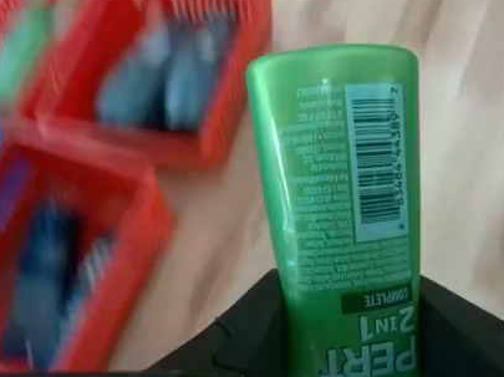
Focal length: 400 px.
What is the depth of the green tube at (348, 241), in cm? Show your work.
Physical span ≈ 3.2 cm
Edge pixels: (273, 243), (420, 241)
Span in pixels = √((420 - 273)² + (243 - 241)²) = 147 px
Distance = focal length × physical span / span in pixels = 400 × 3.2 / 147 = 8.7 cm
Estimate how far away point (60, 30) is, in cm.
29.4
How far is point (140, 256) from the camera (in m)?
0.229
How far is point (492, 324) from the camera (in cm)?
7.5
